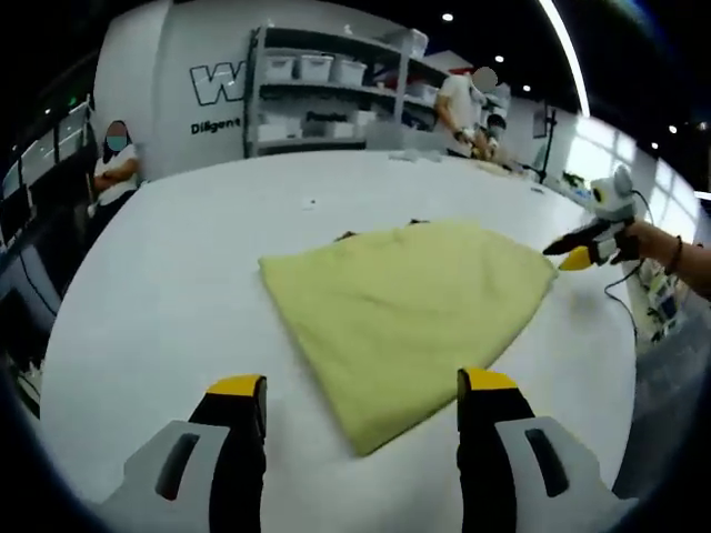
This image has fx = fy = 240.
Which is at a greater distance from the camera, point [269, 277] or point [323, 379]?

Point [269, 277]

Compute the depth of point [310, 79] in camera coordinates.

1539 mm

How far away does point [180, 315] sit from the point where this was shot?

170 mm

